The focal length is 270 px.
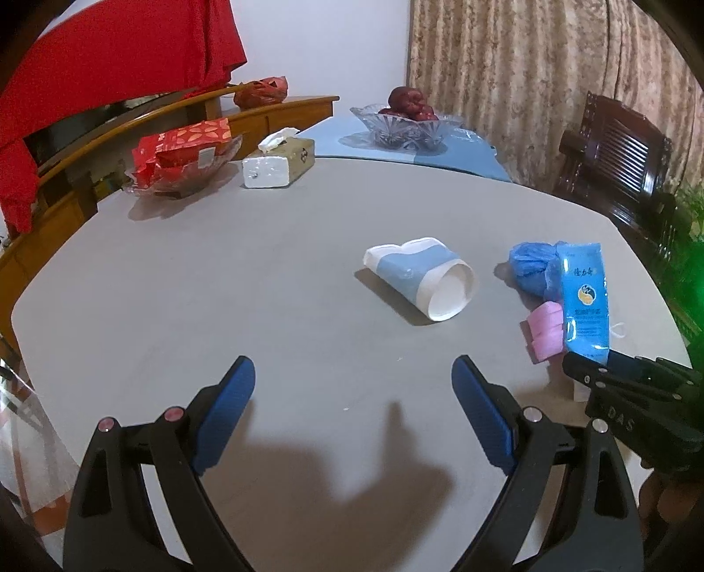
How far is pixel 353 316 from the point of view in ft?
0.705

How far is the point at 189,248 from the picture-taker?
292mm

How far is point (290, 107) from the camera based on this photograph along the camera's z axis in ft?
3.358

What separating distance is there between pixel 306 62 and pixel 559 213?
1716 millimetres

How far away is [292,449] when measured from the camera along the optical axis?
13.9 cm

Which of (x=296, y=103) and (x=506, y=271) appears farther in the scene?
(x=296, y=103)

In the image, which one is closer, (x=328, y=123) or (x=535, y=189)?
(x=328, y=123)

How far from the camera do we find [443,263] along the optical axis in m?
0.189

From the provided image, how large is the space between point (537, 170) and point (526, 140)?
25.5 centimetres

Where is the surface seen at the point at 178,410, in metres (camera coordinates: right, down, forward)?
(-0.057, 0.040, 0.068)

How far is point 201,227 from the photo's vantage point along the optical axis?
0.327 metres

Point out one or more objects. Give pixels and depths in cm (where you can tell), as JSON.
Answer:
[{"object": "dark wooden chair", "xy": [616, 154]}, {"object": "grey table", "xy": [220, 273], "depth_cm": 25.6}, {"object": "fruit bowl", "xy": [405, 123], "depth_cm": 47.0}, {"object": "tipped paper cup", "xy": [423, 277], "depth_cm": 18.7}, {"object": "tube", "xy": [583, 299], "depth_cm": 16.1}, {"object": "tissue box", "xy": [277, 163], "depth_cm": 37.3}]

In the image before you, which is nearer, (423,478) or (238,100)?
(423,478)

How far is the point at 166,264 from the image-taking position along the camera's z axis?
27.1 centimetres

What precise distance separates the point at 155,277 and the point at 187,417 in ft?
0.868

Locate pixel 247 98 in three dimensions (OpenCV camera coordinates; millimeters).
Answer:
(-486, -869, 942)

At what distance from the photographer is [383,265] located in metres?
0.216

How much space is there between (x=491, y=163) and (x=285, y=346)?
1.980 feet
